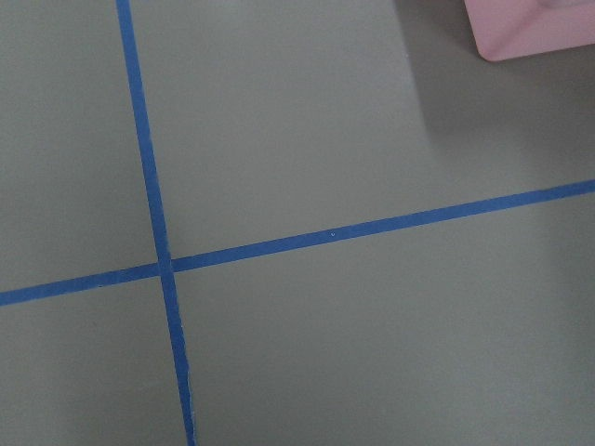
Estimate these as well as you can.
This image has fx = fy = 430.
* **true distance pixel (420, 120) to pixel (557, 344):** 21cm
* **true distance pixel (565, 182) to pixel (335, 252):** 20cm
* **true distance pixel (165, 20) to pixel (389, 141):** 20cm
